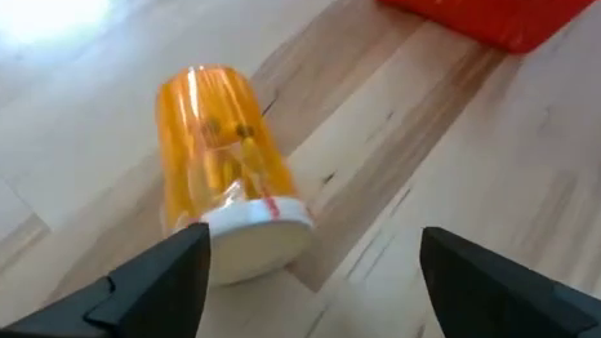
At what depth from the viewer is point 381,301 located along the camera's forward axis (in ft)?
0.501

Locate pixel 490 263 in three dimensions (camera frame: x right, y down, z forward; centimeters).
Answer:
(3.8, 1.9, 8.4)

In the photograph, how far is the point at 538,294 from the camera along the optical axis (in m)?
0.071

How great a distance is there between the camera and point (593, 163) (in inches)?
7.61

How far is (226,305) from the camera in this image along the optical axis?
146mm

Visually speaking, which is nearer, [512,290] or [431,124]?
[512,290]

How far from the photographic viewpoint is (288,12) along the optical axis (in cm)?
21.7

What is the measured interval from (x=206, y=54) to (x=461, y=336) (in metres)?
0.162

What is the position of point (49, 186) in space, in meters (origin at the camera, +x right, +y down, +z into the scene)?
(-0.098, 0.007, 0.159)

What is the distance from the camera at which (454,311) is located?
0.298 feet

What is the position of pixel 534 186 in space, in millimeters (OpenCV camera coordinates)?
(101, 8, 184)

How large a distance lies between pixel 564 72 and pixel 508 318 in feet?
0.624

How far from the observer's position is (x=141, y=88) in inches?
7.29

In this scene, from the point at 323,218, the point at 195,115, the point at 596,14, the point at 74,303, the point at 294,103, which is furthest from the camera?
the point at 596,14

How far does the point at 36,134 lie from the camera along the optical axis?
169mm

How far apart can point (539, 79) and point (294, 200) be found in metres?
0.159

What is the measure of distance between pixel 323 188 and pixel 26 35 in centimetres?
15.8

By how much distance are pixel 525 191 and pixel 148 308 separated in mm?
168

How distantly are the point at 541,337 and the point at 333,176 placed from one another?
11.4cm

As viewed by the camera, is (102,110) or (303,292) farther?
(102,110)

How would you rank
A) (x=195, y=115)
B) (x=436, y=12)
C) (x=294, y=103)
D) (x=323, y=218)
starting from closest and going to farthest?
(x=195, y=115) < (x=323, y=218) < (x=294, y=103) < (x=436, y=12)

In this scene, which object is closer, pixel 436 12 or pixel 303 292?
pixel 303 292

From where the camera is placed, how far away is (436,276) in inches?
3.89
